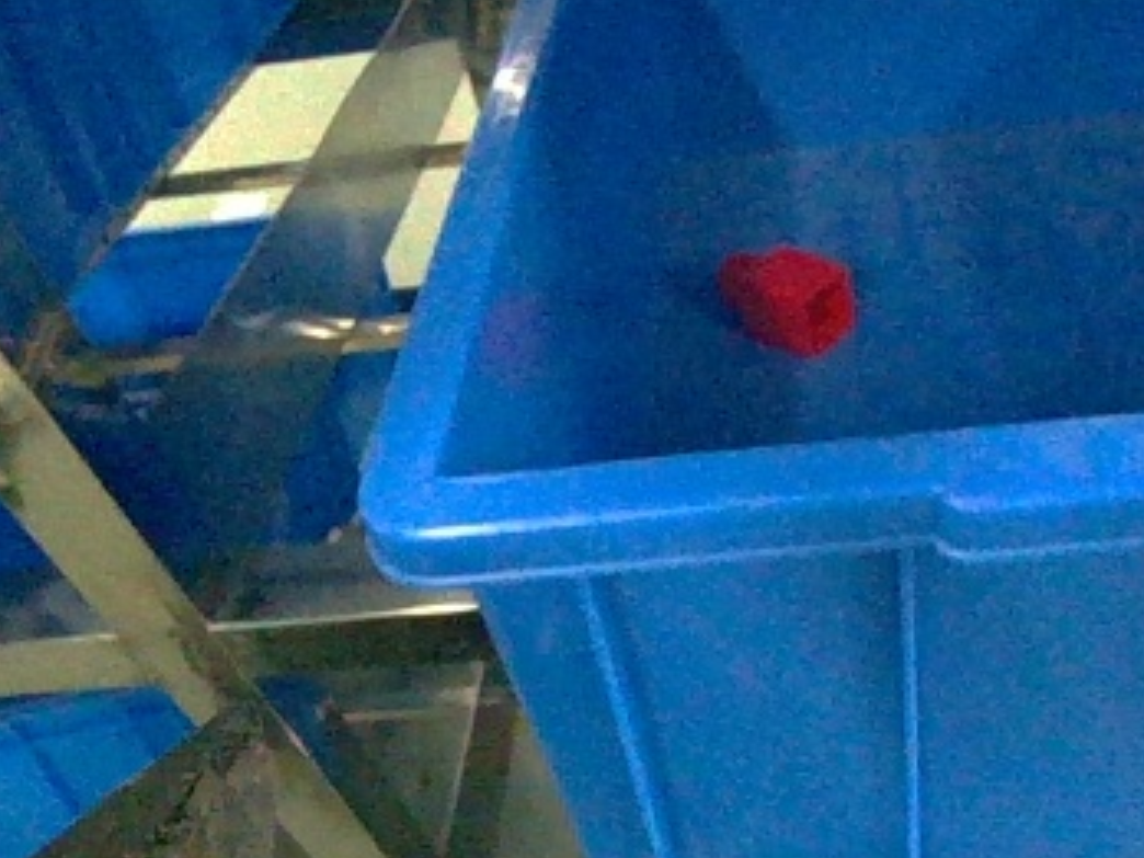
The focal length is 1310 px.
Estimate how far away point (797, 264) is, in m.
0.573
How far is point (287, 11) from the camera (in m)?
1.072
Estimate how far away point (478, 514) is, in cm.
25.9
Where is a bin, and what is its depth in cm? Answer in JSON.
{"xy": [1010, 517], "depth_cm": 24.1}
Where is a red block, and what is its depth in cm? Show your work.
Pixel: (787, 294)
Endpoints: (716, 275), (857, 322)
Apparent size = sqrt((857 - 716)^2 + (322 - 275)^2) = 149 px
Physical size: about 6.6 cm
Depth = focal length * physical size / apparent size = 1310 * 6.6 / 149 = 58.0 cm
